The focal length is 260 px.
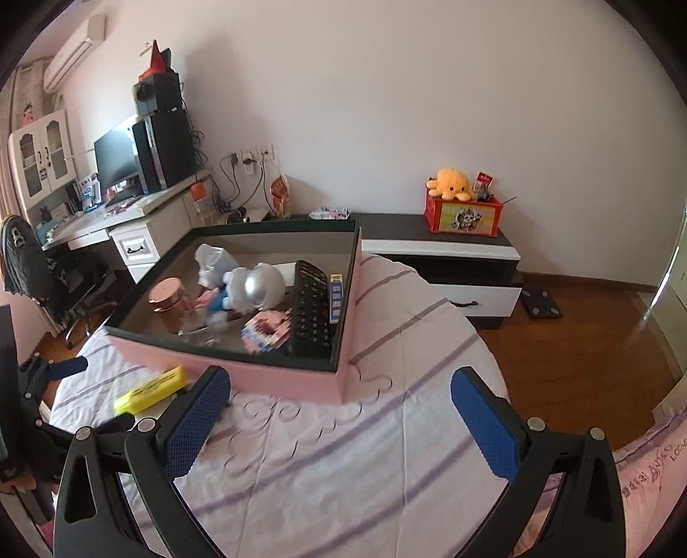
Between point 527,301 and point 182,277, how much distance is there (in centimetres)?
159.2

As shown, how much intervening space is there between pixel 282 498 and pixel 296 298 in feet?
0.619

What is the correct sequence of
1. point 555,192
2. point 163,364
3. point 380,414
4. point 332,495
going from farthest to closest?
point 555,192 > point 163,364 > point 380,414 > point 332,495

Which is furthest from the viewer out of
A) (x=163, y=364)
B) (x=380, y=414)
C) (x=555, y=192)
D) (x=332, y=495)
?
(x=555, y=192)

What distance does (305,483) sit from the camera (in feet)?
0.513

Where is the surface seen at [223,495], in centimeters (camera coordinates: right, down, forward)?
(-8.9, 15.6, 14.6)

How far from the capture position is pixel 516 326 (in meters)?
1.143

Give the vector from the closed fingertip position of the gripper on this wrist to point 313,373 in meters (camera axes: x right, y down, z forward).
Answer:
(-0.020, 0.021, 0.056)

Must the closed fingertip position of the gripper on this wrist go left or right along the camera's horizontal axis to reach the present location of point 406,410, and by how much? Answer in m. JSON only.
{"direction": "right", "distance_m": 0.055}

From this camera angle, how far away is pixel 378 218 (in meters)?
1.220

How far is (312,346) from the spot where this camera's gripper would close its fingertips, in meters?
0.105

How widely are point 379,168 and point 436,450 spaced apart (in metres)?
1.214

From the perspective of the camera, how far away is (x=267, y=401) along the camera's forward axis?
21.6 centimetres

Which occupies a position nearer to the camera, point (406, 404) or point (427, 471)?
point (427, 471)

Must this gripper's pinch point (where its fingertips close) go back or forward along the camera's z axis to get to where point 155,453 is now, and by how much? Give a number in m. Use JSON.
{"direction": "back", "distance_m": 0.077}

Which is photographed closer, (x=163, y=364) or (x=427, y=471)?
(x=427, y=471)

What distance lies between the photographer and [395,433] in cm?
18.4

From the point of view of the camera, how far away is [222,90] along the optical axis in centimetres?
92.4

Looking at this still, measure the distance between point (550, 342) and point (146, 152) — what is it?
84.26 inches

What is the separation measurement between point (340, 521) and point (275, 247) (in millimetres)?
362

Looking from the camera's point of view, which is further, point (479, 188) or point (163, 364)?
point (479, 188)

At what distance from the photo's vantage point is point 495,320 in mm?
1120

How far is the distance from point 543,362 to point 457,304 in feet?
1.791

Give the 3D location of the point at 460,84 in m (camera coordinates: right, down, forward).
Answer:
(0.544, -0.936, 0.810)

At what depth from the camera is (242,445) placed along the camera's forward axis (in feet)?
0.598

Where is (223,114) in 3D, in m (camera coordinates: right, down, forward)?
(-0.581, -0.902, 1.010)

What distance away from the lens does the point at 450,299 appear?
42.32 inches
